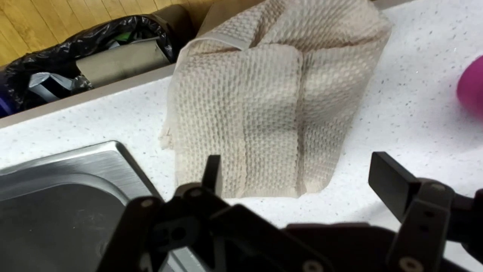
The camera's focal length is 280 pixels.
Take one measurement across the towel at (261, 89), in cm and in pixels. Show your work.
Real size: about 14.8 cm
Edge pixels: (178, 61), (351, 119)
Size in pixels = sqrt((351 - 178)^2 + (119 - 61)^2) = 182 px
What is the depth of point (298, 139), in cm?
22.4
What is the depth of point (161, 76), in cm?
23.5
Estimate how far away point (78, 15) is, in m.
1.038
